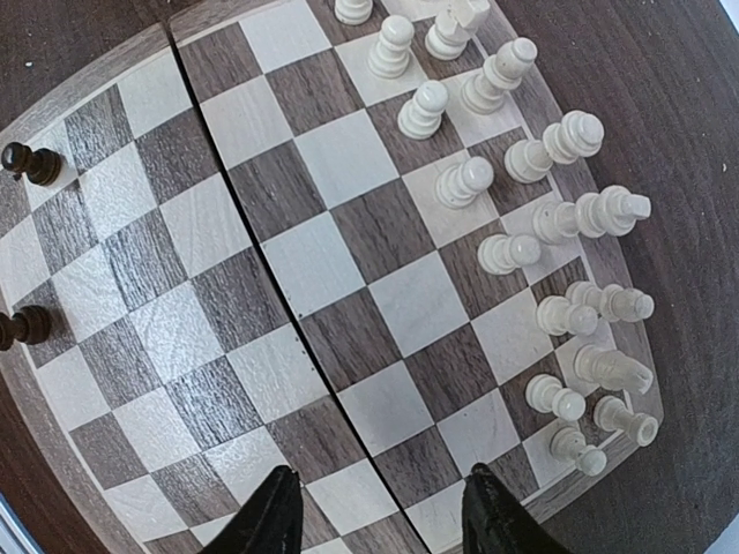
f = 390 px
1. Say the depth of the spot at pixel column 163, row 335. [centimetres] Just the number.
13.2
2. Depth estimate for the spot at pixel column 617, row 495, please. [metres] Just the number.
0.190
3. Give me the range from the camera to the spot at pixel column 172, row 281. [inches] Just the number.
5.2
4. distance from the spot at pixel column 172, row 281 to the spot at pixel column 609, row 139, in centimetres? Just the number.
22.8
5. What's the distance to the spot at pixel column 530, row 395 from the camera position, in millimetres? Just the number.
147
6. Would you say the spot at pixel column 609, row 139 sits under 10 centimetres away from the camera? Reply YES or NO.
NO
